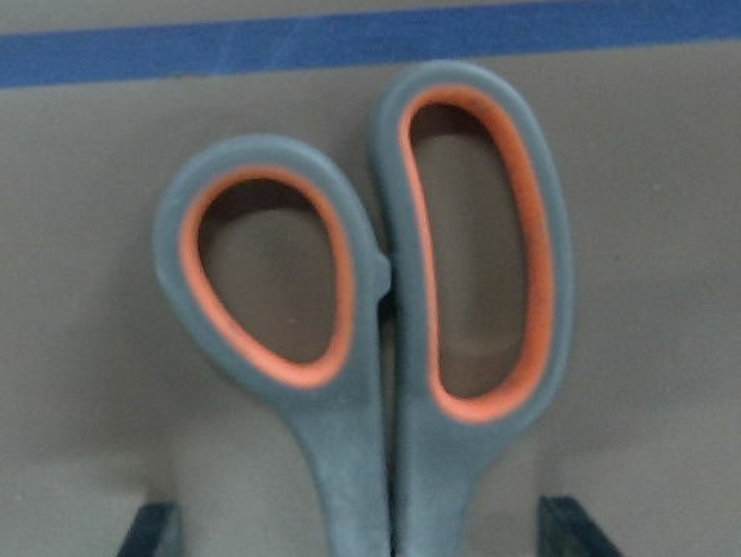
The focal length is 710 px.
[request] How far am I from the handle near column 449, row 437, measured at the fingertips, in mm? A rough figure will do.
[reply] 35mm
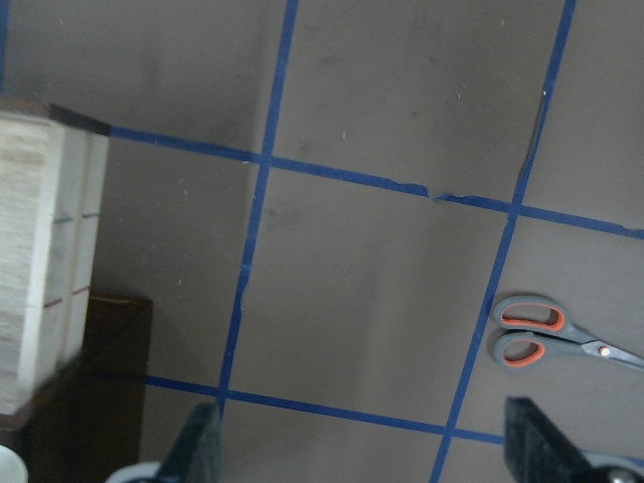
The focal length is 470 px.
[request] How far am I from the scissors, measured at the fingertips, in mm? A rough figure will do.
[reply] 387mm
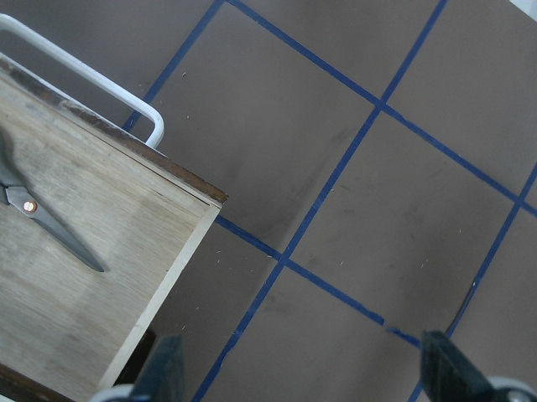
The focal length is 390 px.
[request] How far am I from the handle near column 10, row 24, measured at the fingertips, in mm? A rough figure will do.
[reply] 323mm
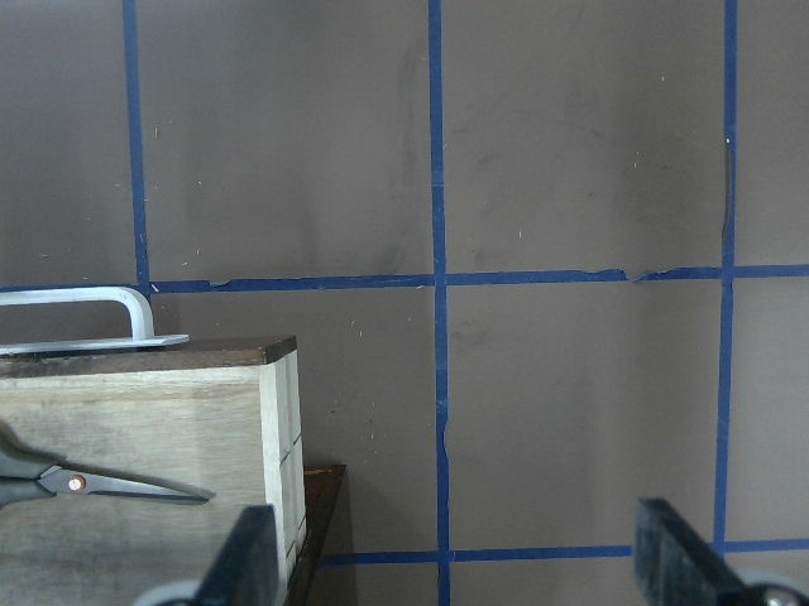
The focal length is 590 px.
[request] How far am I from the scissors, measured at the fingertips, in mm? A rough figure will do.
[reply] 314mm
